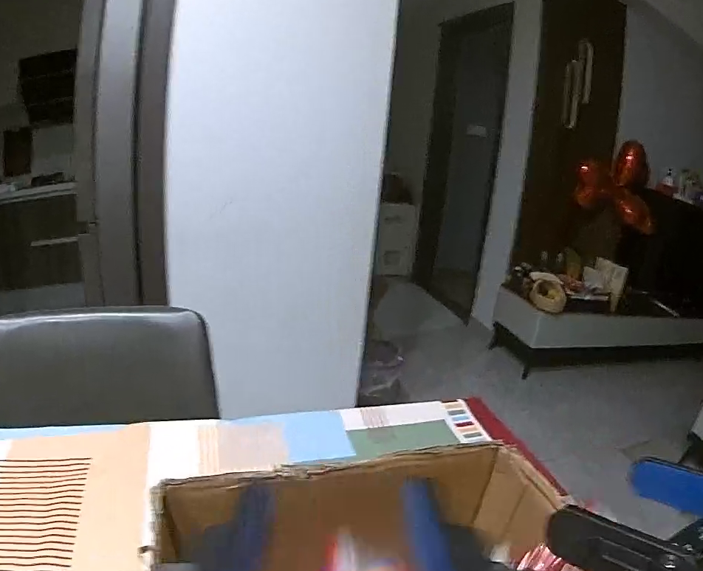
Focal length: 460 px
Which is further off, the point at <589, 110> or the point at <410, 267>? -> the point at <410, 267>
Estimate the camera's range to the point at <125, 356>. Use feet. Roughly is fine. -> 2 feet
distance the point at <154, 554> and the point at <326, 198>
Use feet. Roughly is fine. -> 4 feet
The point at <562, 206> or the point at <154, 554>: which one is farther away from the camera? -> the point at <562, 206>
